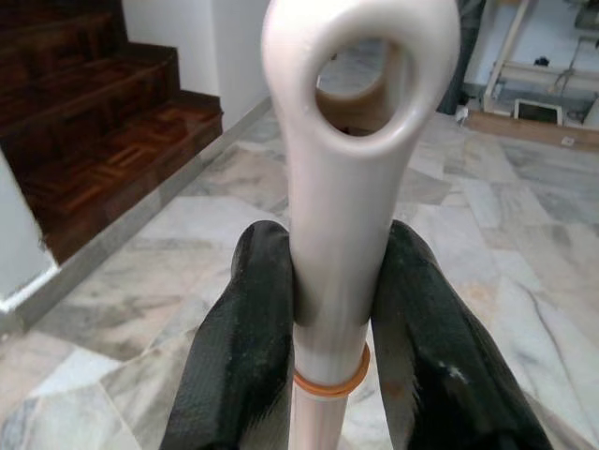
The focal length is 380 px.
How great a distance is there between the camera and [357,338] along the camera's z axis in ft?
0.31

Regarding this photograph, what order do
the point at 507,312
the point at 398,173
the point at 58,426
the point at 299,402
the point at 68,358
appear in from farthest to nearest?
1. the point at 507,312
2. the point at 68,358
3. the point at 58,426
4. the point at 299,402
5. the point at 398,173

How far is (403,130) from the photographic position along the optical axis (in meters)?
0.06

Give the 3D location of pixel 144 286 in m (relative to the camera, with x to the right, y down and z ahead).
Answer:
(-0.420, 0.168, 1.020)

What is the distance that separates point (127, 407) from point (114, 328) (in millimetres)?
205

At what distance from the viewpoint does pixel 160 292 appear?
100.5 centimetres

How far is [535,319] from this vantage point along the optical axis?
100.2cm

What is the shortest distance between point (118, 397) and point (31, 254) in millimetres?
381

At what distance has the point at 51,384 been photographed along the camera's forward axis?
806 millimetres

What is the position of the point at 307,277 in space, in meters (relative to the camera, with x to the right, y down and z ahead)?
(0.001, 0.011, 0.081)

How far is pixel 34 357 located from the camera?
84.8 cm

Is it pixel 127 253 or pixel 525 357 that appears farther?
pixel 127 253

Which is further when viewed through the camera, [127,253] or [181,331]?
[127,253]

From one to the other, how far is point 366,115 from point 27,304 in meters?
1.06

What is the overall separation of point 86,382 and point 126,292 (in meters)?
0.24

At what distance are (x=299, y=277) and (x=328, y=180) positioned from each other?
27 mm

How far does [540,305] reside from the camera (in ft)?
3.42

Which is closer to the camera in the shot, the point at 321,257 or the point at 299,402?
the point at 321,257

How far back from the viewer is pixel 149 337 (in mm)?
900

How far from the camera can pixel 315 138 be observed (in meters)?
0.06

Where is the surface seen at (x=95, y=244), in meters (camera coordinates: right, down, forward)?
(-0.561, 0.057, 1.040)

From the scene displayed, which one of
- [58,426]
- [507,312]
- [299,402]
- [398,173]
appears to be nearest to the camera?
[398,173]

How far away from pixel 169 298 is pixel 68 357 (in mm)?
250
